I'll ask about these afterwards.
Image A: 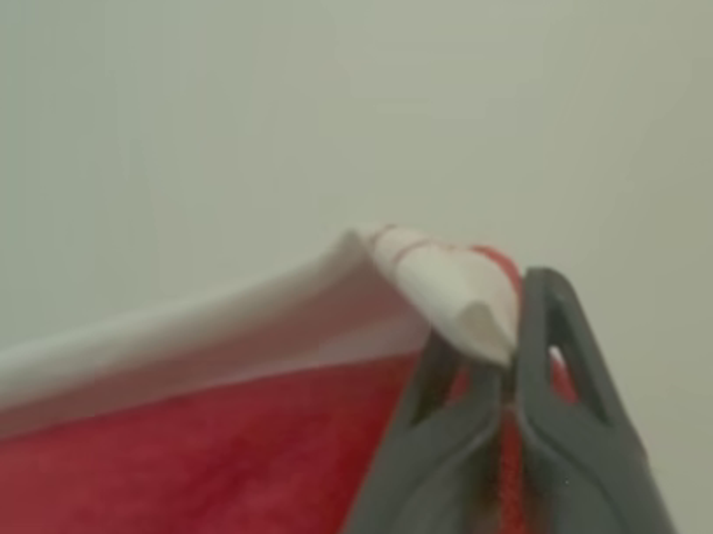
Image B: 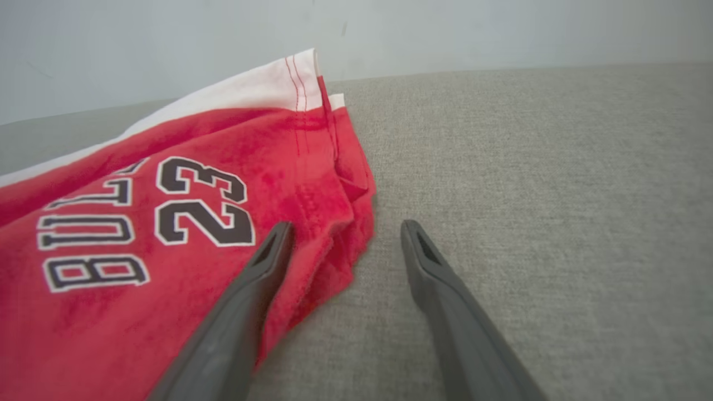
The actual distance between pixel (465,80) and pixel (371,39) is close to 18.8cm.
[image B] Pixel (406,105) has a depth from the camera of 17.1cm.
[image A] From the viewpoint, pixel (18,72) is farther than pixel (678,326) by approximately 11.9cm.
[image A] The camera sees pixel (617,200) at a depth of 42.5cm.
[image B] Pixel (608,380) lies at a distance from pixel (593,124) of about 12.9cm.
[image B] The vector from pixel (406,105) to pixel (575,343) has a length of 14.2cm.
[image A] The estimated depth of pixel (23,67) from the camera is 53.4cm.
